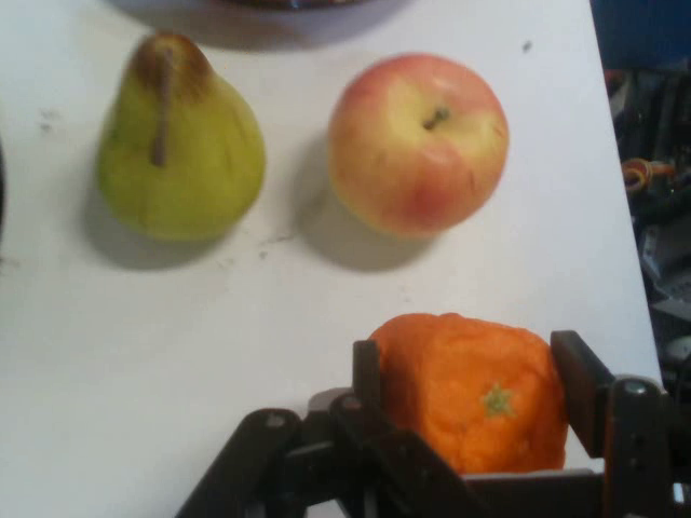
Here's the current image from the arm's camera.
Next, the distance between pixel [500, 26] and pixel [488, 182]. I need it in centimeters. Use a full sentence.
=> The estimated distance from pixel [488, 182] to pixel [500, 26] is 14.9 centimeters.
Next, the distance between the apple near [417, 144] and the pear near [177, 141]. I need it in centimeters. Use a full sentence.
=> The estimated distance from the pear near [177, 141] to the apple near [417, 144] is 9.4 centimeters.
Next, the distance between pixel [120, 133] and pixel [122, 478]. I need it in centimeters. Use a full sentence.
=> The estimated distance from pixel [122, 478] to pixel [120, 133] is 14.3 centimeters.
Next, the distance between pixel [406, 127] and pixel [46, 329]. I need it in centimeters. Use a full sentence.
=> The estimated distance from pixel [46, 329] to pixel [406, 127] is 17.9 centimeters.
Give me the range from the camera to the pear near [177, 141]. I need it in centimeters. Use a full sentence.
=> The pear near [177, 141] is at a depth of 24.9 centimeters.
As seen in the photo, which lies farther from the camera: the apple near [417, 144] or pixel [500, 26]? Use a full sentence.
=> Of the apple near [417, 144] and pixel [500, 26], the one with the larger depth is pixel [500, 26].
